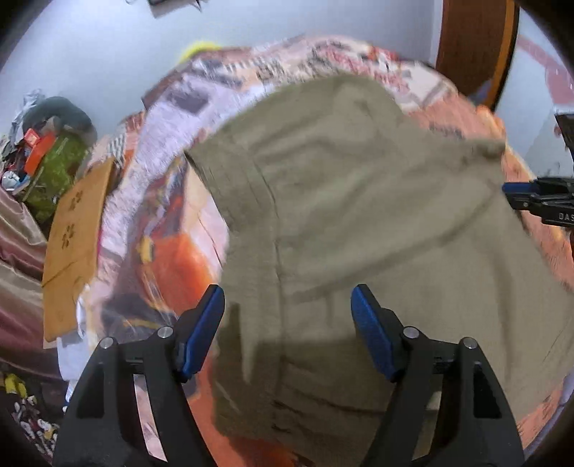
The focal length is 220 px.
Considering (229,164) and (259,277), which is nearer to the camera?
(259,277)

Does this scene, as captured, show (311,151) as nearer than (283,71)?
Yes

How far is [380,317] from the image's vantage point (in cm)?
8.2

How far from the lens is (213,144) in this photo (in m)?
0.24

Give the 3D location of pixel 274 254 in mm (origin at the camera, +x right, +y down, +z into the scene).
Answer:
(-9, 16, 155)

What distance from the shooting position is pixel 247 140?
22.7cm

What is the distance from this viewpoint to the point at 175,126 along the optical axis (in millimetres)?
419

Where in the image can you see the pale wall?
(108, 54)

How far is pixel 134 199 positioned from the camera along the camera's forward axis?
0.961 feet

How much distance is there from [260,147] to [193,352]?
0.20m

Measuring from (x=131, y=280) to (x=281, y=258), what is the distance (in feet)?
0.71

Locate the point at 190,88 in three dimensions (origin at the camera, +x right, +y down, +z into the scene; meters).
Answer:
(-0.260, -0.379, 0.453)

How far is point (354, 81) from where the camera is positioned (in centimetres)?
31.8

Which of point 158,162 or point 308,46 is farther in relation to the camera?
point 308,46

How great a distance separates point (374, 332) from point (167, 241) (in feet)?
0.86

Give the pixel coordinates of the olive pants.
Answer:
(359, 223)

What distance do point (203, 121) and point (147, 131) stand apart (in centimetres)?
16.5

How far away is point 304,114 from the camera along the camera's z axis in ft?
0.75

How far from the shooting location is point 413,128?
0.24m

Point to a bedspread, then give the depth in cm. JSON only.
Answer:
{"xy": [172, 230], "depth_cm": 26.5}

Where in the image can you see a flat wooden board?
(77,237)
